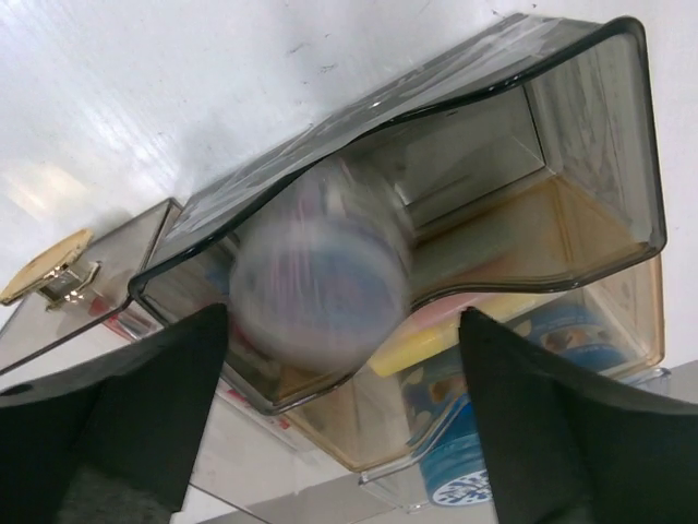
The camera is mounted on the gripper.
Quick one: the spot at (519, 266) or the spot at (119, 308), which is farther out from the camera? spot at (519, 266)
Estimate the camera's range to the spot at (384, 78). Report lengths in centimeters. Number only. 16.3
For the spot at (501, 295) and the spot at (628, 243), which is farther from the camera? spot at (501, 295)
Am I right that the spot at (527, 119) is closer to the camera than the spot at (157, 282), or not? Reply YES or NO. NO
Work out how far the spot at (527, 119) is from the spot at (501, 295). Report lengths in centimeters. Number only. 9.1
Measure the straight-line distance from the spot at (384, 78) to the spot at (119, 308). Report lengths in centimeters. Number only. 12.3
